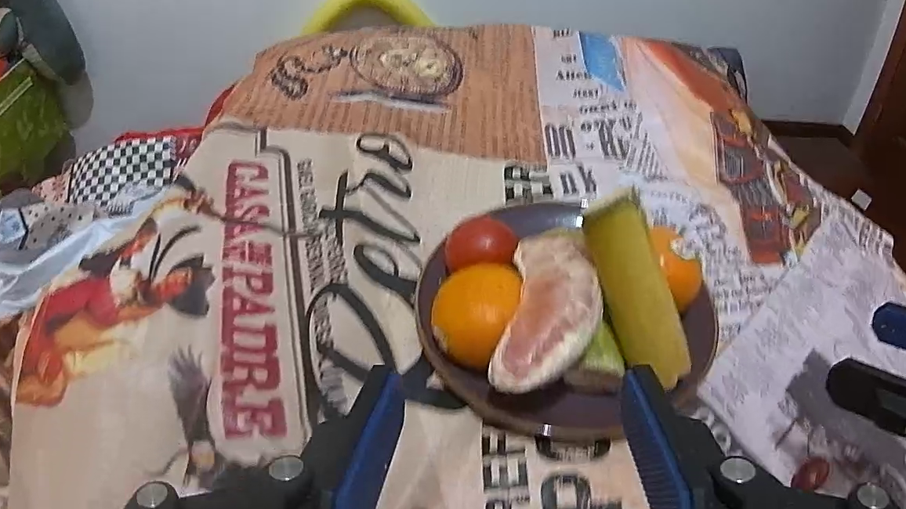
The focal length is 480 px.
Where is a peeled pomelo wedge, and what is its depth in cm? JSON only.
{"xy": [553, 320], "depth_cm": 23.7}
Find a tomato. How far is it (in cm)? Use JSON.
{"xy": [483, 242], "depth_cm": 29.4}
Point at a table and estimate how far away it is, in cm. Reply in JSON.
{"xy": [122, 375], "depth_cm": 20.6}
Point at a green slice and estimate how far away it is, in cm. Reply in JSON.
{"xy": [600, 355], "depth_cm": 25.0}
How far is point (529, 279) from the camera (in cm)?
26.0
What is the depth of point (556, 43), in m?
0.596
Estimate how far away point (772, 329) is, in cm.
31.5
